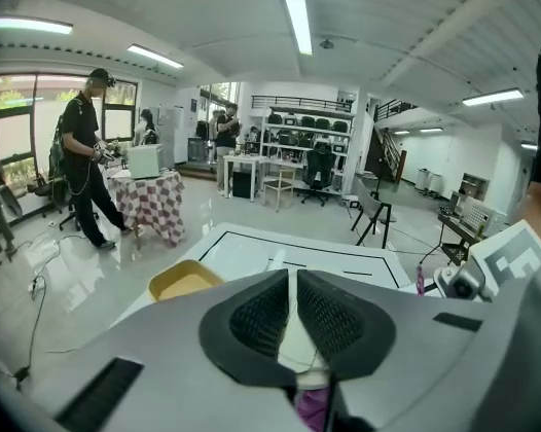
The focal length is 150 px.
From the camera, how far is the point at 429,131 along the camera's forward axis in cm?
380.2

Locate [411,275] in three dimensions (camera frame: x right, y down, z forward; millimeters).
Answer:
(1664, 781, 1395)

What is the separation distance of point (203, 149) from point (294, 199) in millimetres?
4142

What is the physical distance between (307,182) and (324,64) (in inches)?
117.67

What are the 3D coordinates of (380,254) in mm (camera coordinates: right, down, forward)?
(375, 145, 462)

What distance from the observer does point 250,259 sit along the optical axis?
435 millimetres

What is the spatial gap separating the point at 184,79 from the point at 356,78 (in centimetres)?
526.3

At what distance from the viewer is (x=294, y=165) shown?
3.438 meters

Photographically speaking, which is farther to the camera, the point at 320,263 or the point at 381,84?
the point at 381,84

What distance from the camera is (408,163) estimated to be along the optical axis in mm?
4994

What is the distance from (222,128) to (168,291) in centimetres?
309.9

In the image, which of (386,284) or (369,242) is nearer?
(386,284)

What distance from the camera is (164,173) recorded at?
4.786ft

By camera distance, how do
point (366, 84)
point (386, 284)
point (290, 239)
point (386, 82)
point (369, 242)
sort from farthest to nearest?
point (366, 84), point (386, 82), point (369, 242), point (290, 239), point (386, 284)

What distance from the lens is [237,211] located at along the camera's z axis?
8.858 feet

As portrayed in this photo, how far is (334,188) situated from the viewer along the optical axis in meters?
3.660

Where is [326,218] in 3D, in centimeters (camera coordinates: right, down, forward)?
(99.9, 5.9, 267.3)

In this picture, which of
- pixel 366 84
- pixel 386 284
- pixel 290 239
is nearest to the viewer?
pixel 386 284

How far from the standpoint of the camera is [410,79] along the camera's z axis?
1883 millimetres

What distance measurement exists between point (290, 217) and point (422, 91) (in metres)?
4.777

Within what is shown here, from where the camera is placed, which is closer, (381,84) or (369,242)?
(369,242)

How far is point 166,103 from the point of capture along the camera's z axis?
374.3 centimetres

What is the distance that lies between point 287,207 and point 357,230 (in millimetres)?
1352
